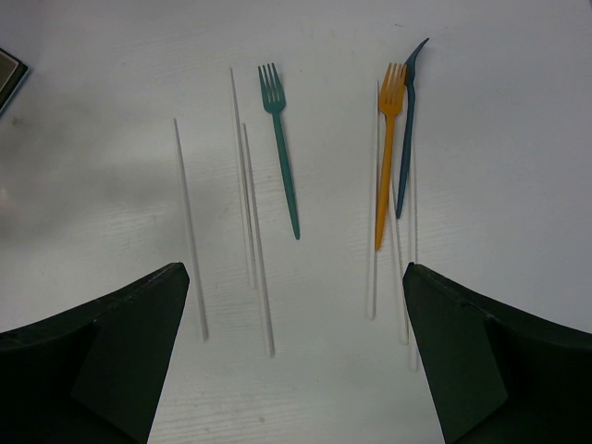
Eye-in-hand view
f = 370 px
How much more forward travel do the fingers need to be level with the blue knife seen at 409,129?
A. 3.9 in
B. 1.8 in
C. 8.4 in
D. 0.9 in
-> C
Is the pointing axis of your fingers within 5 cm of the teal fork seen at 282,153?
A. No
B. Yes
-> A
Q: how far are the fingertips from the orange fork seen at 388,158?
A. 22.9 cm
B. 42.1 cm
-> A
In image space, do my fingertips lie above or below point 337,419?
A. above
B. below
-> A
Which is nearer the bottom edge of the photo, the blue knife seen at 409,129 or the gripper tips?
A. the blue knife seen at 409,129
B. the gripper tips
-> B
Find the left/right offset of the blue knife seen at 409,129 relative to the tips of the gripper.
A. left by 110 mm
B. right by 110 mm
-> B
